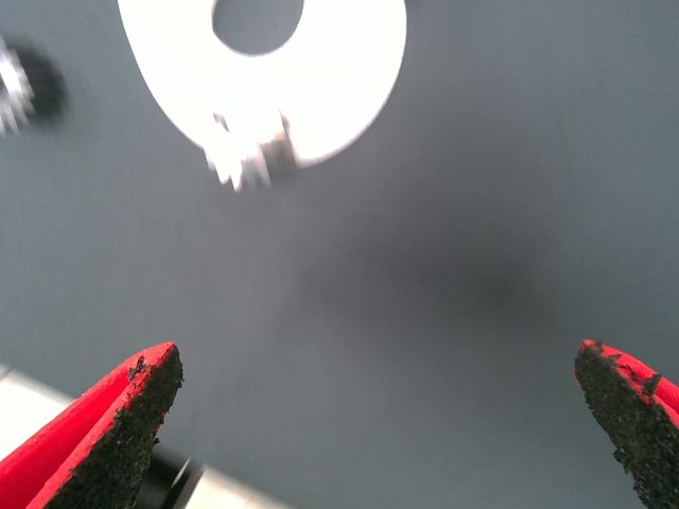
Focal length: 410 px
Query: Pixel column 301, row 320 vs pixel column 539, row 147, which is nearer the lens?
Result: Pixel column 539, row 147.
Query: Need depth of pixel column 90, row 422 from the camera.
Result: 71 mm.
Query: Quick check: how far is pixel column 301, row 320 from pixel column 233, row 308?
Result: 47 mm.
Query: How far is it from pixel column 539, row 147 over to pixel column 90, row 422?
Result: 229 mm.
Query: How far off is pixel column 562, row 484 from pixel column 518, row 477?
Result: 33 mm.
